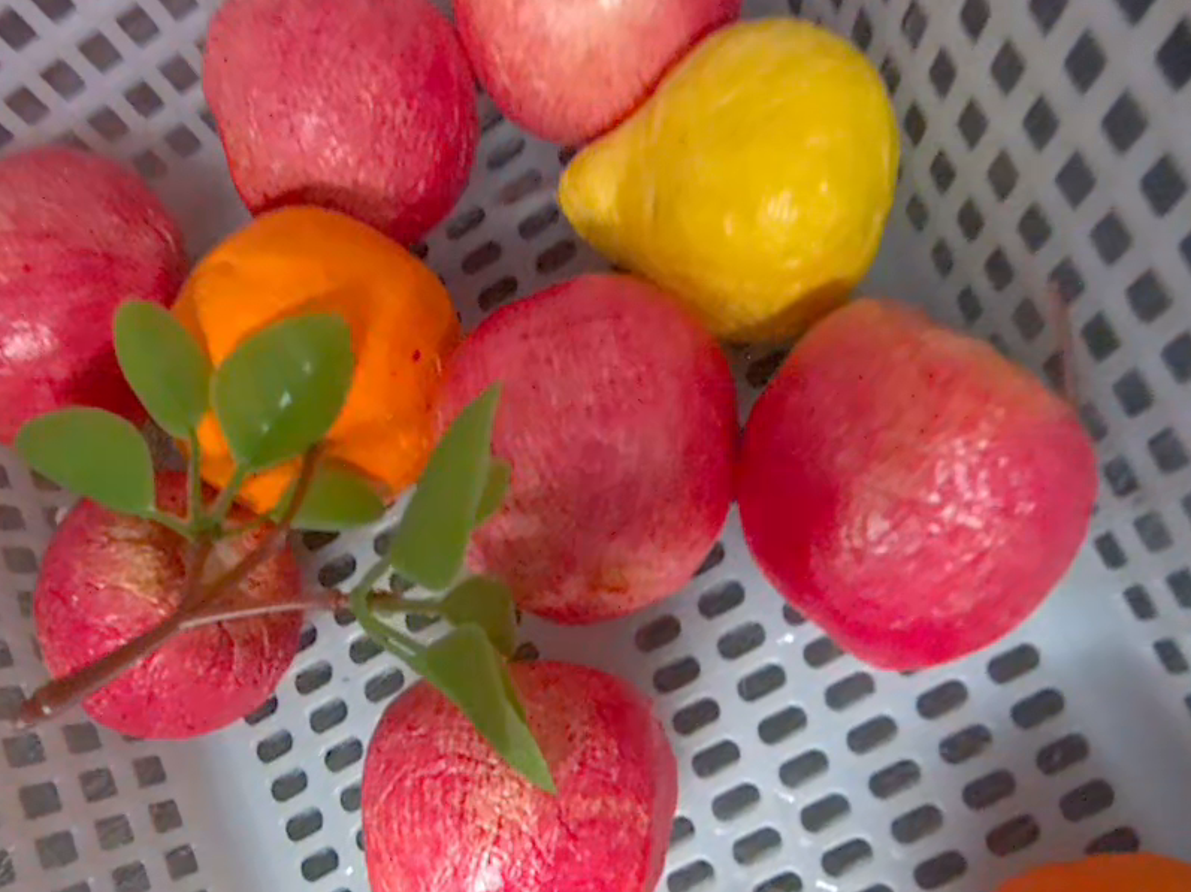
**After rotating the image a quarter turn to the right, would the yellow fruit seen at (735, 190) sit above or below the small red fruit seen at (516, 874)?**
Below

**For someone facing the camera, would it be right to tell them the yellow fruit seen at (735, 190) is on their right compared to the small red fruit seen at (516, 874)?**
No

